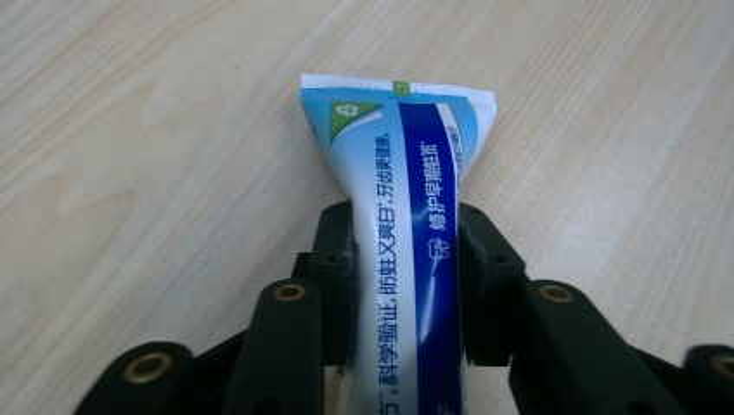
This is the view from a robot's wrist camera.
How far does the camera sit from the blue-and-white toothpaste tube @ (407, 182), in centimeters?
approximately 8.2 centimeters
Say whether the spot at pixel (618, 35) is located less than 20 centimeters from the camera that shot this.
yes
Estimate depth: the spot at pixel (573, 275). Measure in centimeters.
approximately 11.6 centimeters
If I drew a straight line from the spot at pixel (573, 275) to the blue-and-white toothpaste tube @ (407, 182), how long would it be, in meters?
approximately 0.070 meters
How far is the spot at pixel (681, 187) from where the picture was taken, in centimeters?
approximately 12.4 centimeters
